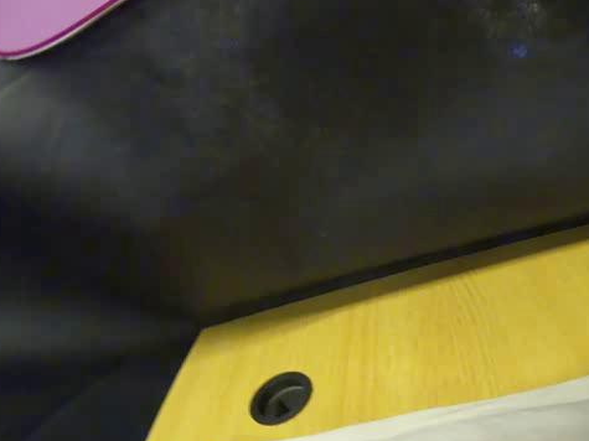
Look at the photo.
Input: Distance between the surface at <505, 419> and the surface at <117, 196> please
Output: 0.271 m
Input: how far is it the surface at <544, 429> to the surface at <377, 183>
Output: 0.175 m
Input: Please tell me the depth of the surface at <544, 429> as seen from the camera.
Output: 0.104 m
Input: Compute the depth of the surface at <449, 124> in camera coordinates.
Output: 0.203 m
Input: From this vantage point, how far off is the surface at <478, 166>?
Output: 0.215 m
